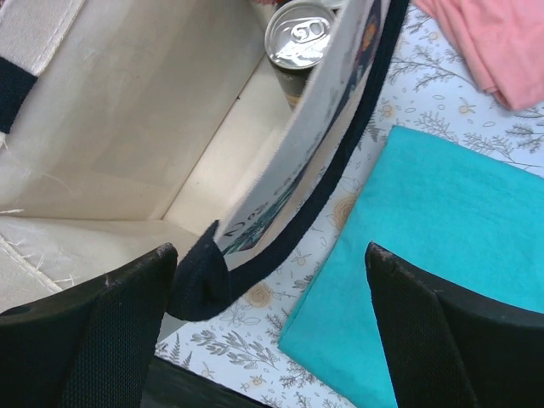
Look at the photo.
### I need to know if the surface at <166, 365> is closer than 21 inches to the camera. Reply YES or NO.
YES

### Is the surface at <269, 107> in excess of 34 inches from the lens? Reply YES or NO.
NO

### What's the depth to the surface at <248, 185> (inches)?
15.7 inches

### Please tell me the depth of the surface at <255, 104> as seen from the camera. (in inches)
15.9 inches

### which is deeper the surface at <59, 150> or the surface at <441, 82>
the surface at <441, 82>

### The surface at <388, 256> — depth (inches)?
4.8 inches

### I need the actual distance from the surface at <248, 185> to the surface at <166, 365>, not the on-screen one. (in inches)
9.5 inches

